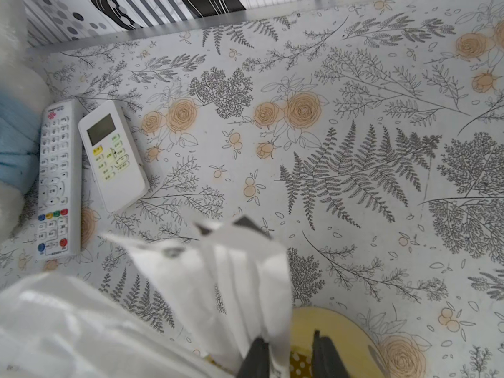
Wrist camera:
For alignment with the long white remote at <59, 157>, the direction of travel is left.
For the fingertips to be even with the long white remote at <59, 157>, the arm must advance 25 cm.
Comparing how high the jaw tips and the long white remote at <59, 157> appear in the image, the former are lower.
